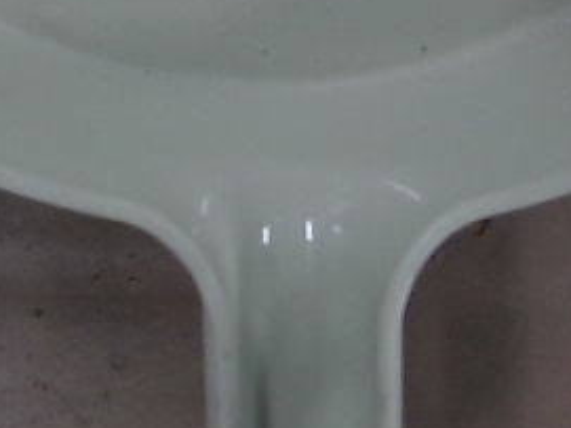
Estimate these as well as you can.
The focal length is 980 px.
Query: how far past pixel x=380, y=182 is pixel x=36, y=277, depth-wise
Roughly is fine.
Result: 2 inches
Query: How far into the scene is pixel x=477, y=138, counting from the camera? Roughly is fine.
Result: 7 inches
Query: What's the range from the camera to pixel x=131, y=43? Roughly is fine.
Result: 8 inches
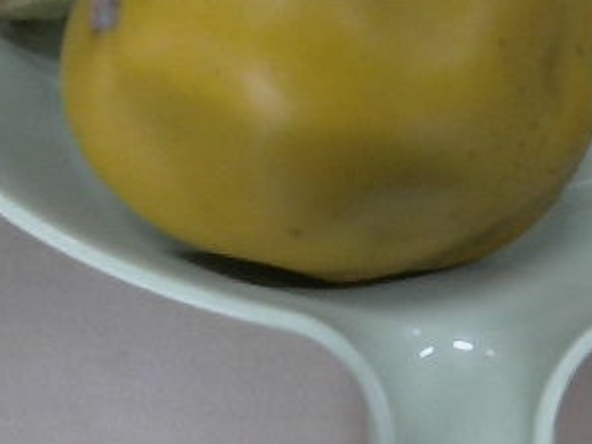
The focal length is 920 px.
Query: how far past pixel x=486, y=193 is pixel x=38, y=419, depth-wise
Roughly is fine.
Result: 12 inches
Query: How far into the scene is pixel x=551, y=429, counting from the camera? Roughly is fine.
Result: 5 inches
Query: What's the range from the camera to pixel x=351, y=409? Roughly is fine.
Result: 17 inches
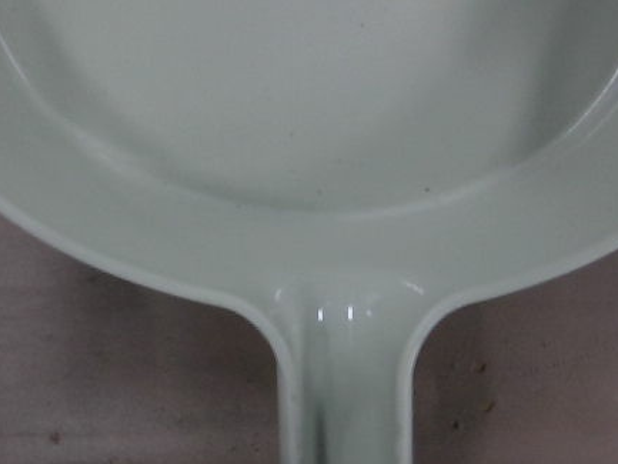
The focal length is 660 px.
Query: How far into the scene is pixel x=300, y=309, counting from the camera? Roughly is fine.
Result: 6 inches
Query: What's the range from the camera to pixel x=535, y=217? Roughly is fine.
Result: 7 inches
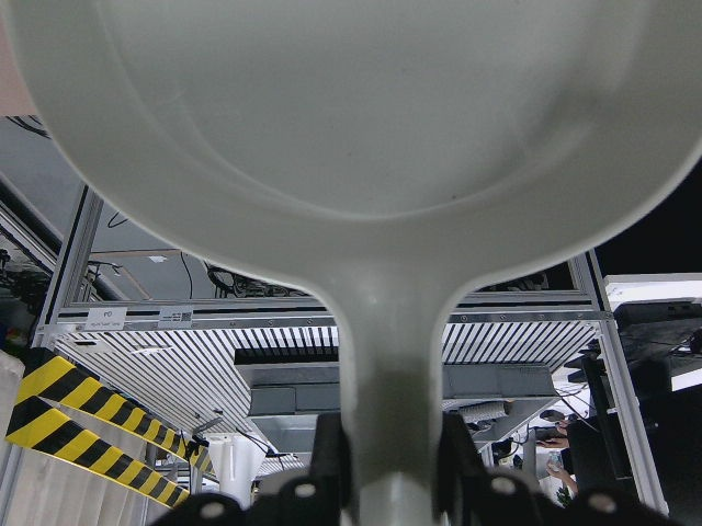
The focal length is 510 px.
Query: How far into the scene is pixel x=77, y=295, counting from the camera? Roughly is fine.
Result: 44 inches
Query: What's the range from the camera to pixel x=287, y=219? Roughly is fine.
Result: 7 inches
